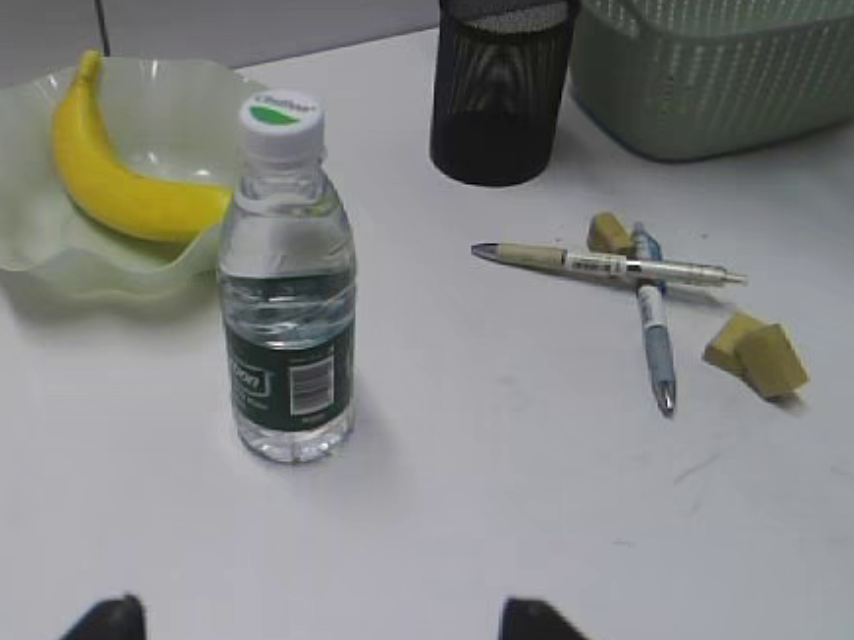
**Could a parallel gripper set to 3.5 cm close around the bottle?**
no

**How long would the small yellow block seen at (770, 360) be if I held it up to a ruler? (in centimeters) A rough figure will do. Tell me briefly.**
Probably 3 cm.

